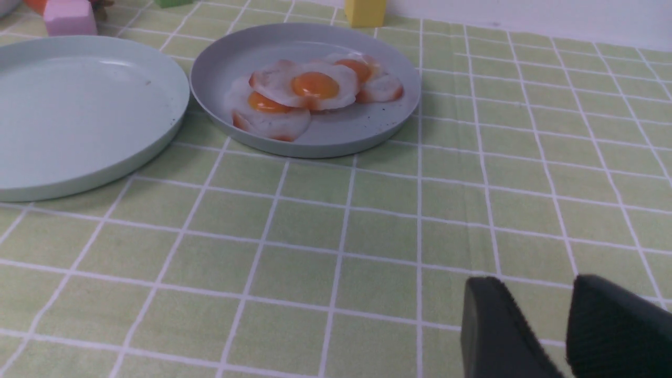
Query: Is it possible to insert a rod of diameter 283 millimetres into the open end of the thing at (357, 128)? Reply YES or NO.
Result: NO.
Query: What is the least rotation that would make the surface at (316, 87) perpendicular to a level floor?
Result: 84°.
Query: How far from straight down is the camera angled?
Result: 47°.
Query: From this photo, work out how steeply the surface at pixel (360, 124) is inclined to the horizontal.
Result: 2°.
